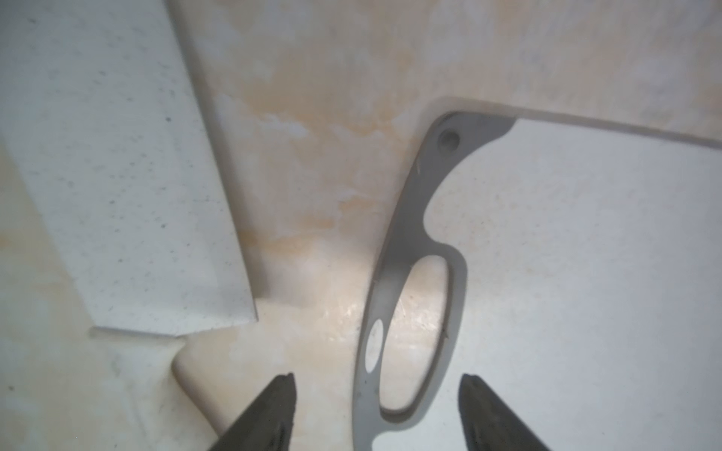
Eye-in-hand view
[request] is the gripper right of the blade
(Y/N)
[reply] Y.
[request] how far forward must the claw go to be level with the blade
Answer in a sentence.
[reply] The blade is 2.7 cm ahead.
